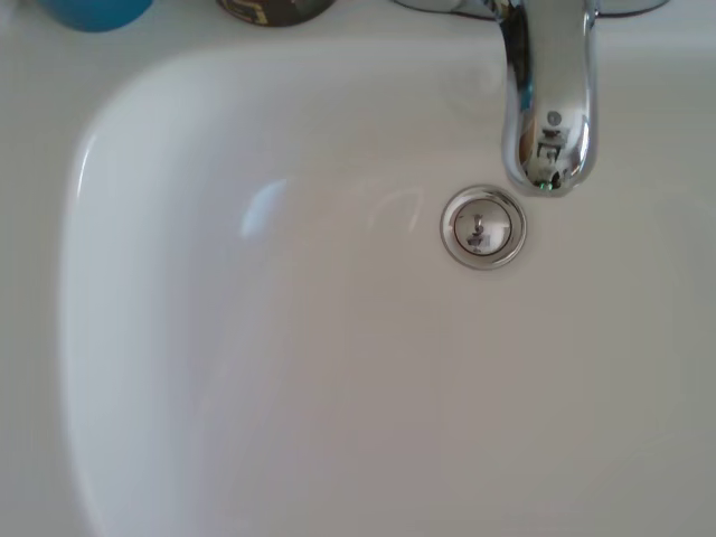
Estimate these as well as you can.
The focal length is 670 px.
Checking: how far is the point at (319, 467) from my camera right now? [centimeters]
42.9 cm
Say how far the point at (354, 469) is from the point at (319, 467). [centimeters]
2.2 cm
Tell me the distance between the camera and the point at (246, 471). [centimeters]
42.9 cm
Looking at this photo, what's the depth of the point at (354, 469)? [centimeters]
42.8 cm
